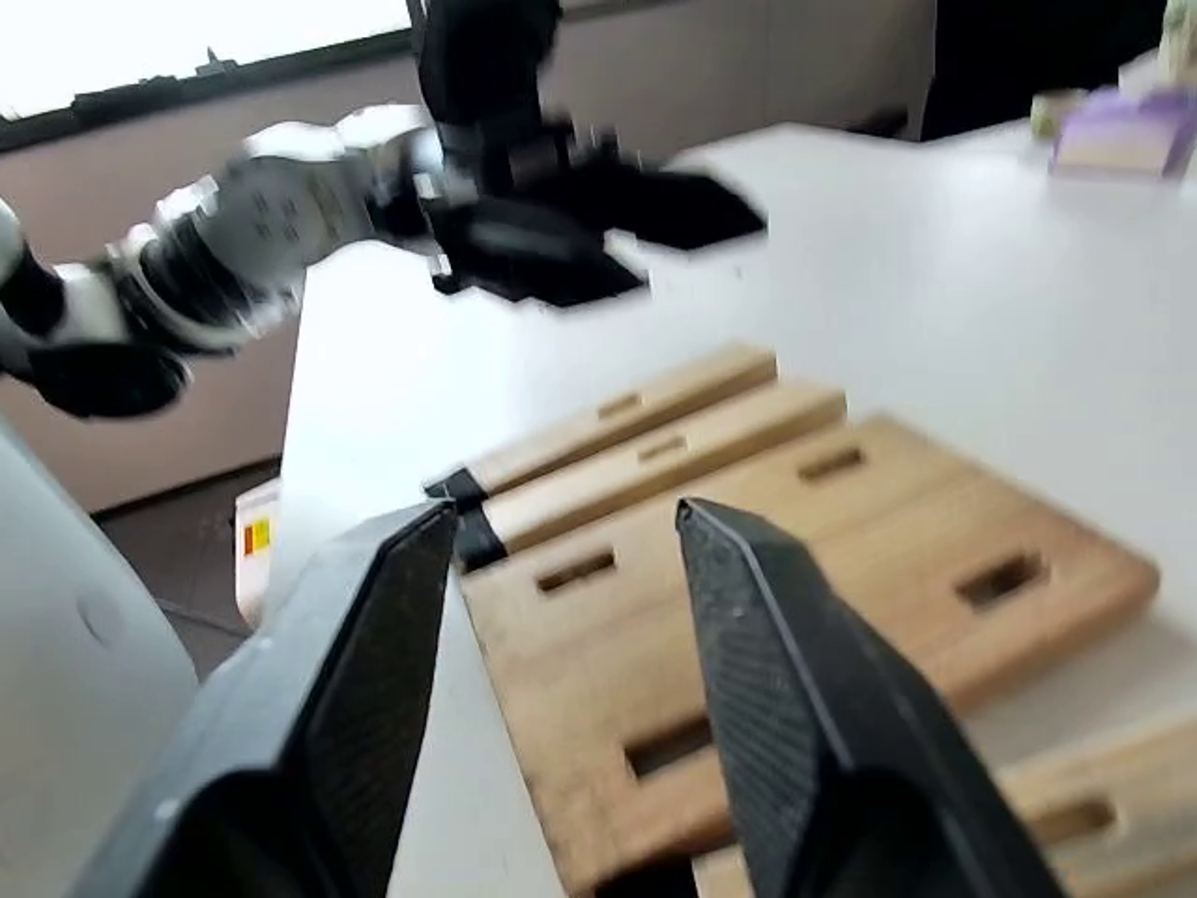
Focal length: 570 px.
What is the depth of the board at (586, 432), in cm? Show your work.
True span ≈ 21.6 cm
Edges: (434, 497), (773, 353)
Span in the image = √((773 − 434)² + (497 − 353)²) = 368 px
Depth = focal length × true span ÷ span in the image = 570 × 21.6 ÷ 368 = 33.5 cm
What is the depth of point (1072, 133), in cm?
52.2
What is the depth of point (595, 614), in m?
0.22
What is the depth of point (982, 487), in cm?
22.3
